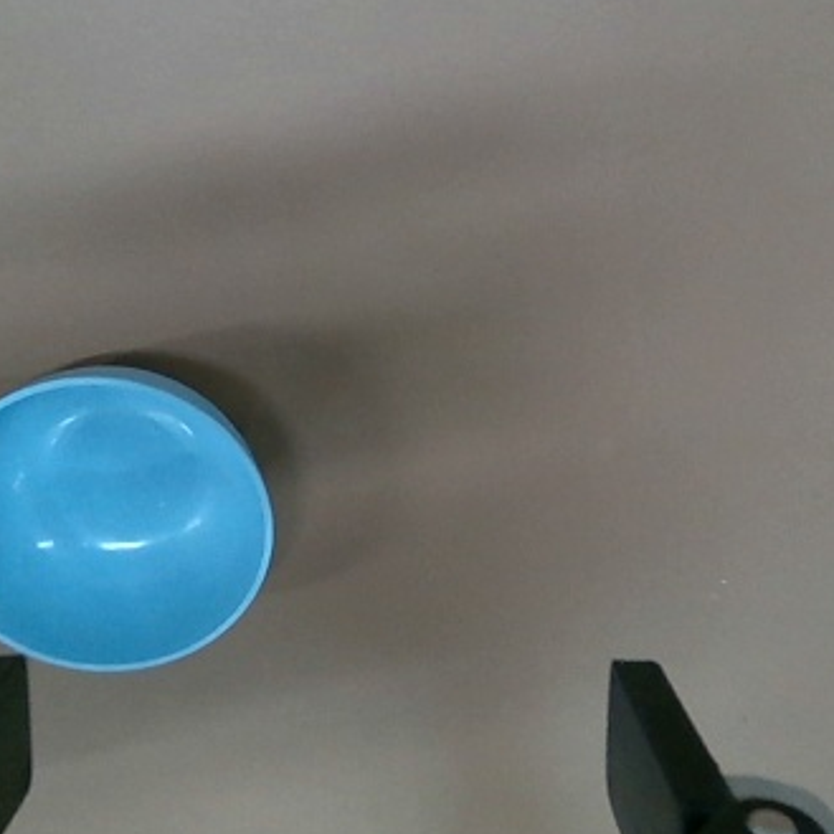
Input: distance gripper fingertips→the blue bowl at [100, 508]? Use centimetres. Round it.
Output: Roughly 30 centimetres
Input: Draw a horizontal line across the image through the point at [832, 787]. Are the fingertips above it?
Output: Yes
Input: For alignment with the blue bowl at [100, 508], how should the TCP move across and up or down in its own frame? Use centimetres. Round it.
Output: Left by 12 centimetres, down by 5 centimetres
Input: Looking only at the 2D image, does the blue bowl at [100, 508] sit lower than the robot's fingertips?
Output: No
